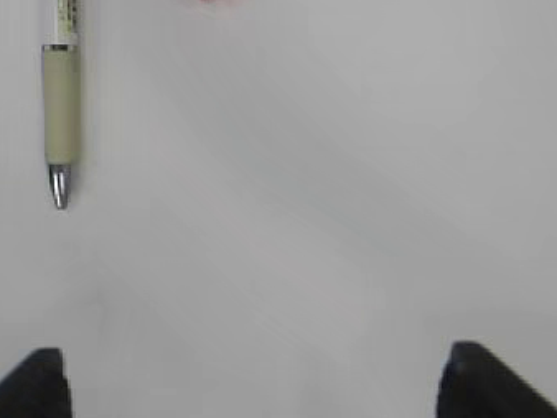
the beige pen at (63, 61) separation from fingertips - 17.7 cm.
